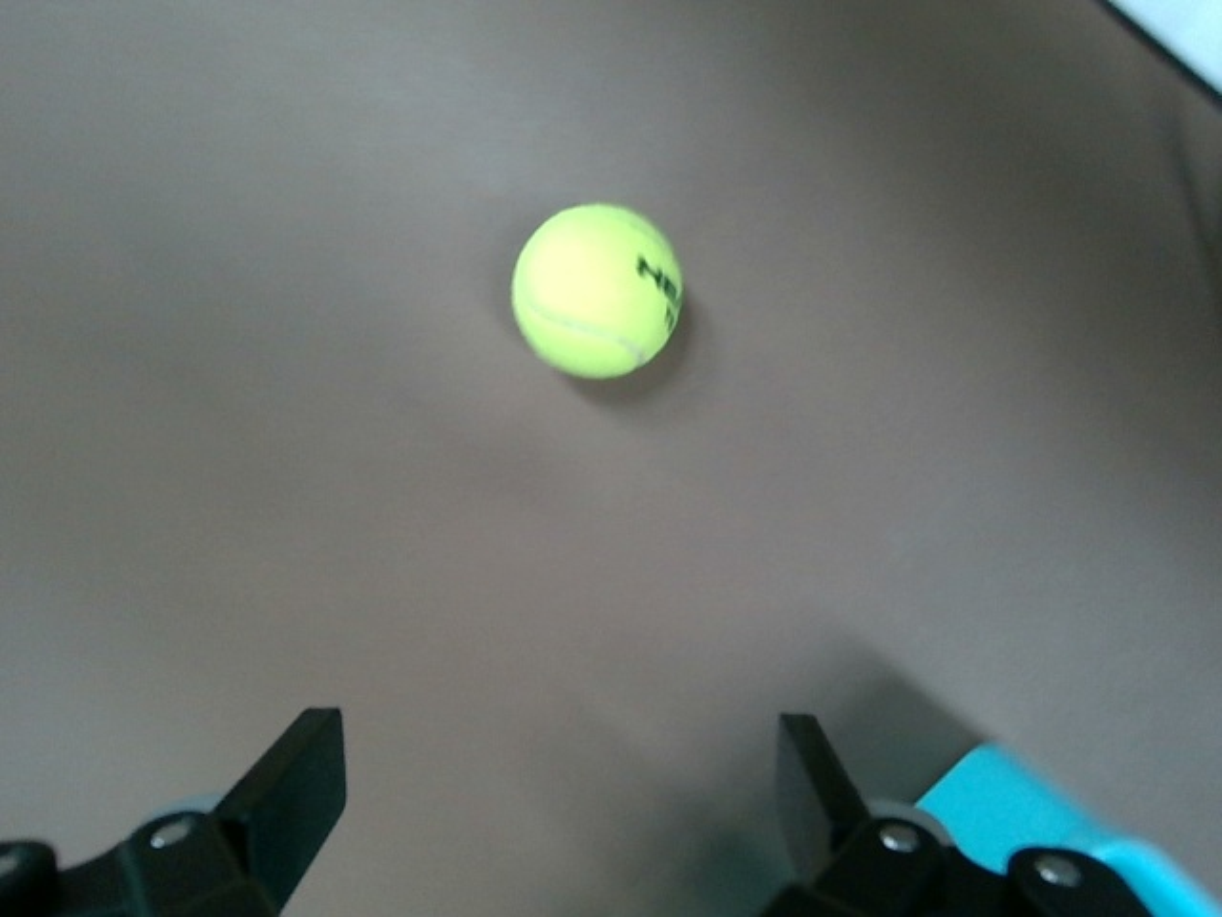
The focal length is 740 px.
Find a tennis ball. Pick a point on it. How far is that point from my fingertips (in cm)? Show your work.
Where the fingertips would meet: pixel (567, 730), depth ≈ 16.4 cm
Tennis ball: pixel (596, 276), depth ≈ 26.8 cm
Forward = object depth − fingertip depth = 26.8 − 16.4 = 10.4 cm
Right of the fingertips ≈ 0.4 cm
Down from the fingertips ≈ -12.7 cm
Straight-line distance = √(forward² + right² + down²) = √(10.4² + 0.4² + (-12.7)²) = 16.4 cm
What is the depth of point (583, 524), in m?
0.333
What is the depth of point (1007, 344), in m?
0.310
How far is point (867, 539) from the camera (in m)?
0.320
